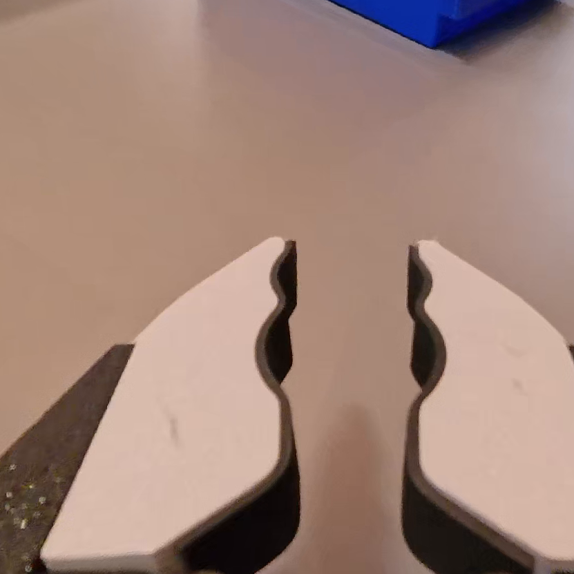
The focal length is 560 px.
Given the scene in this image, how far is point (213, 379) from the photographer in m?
0.088

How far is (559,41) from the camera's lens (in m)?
0.371

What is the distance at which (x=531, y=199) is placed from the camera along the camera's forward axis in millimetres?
263

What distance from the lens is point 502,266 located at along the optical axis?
23.4 cm

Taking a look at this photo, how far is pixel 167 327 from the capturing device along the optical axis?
0.100 meters

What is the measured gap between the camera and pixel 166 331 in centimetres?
9.9

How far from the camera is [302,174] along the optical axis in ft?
0.921

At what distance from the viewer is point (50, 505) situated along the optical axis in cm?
7.1

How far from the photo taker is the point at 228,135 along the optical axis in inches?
11.94
